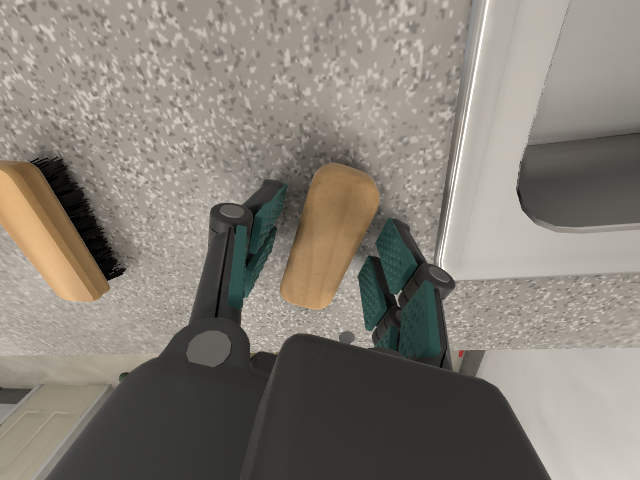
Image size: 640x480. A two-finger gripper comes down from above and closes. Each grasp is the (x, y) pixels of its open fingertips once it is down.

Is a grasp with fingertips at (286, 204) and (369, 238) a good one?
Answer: Yes

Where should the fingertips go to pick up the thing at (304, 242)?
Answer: [[282, 217], [366, 243]]

